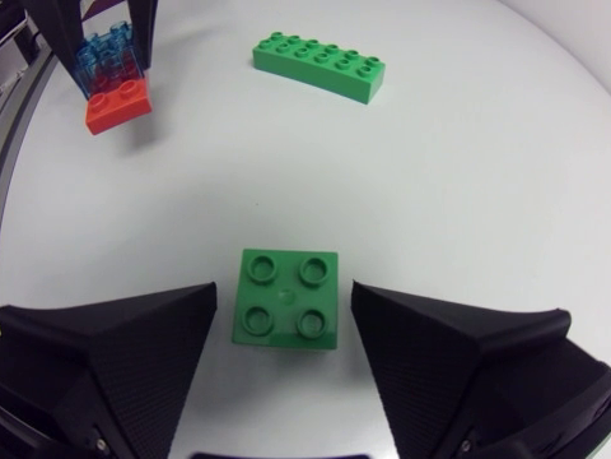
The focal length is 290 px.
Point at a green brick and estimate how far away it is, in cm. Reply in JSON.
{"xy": [287, 311], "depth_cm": 8.5}
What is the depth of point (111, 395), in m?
0.040
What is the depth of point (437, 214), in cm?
13.9
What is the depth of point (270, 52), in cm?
18.8
